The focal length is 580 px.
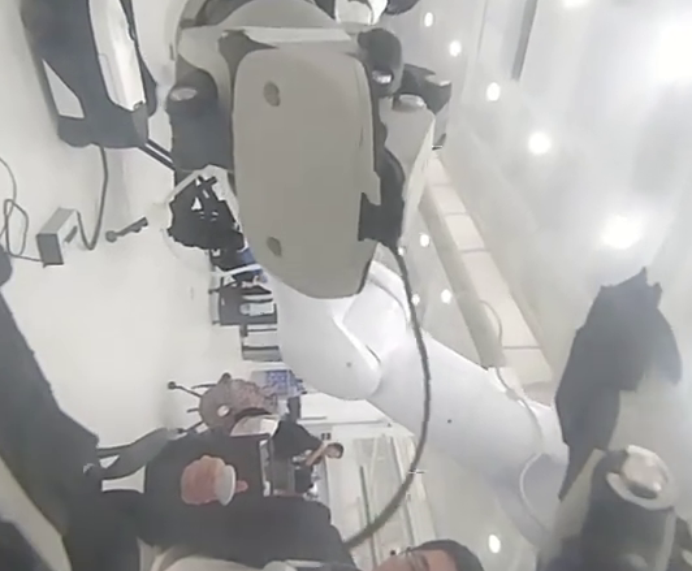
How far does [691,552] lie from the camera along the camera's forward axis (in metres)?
0.079

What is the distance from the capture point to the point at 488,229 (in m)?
6.250

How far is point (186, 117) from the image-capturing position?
157mm

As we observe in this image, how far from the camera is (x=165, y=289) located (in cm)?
377.0

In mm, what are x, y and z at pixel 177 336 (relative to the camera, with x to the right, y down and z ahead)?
(-1210, 354, 4033)

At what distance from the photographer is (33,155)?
2.013 meters

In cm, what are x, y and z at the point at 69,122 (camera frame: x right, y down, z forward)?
(-106.7, -62.5, 213.7)

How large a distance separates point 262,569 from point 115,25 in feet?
6.124

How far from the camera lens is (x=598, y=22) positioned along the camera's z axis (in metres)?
4.857

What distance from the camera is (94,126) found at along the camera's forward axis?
83.67 inches

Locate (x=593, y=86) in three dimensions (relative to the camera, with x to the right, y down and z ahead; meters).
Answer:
(2.056, -1.680, 4.966)

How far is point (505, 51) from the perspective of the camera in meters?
5.852

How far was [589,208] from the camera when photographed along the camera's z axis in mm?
5144

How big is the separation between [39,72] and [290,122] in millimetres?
2385

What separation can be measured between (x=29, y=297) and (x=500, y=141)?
5.103 m

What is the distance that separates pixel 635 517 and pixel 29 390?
93 millimetres

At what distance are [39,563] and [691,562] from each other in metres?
0.081
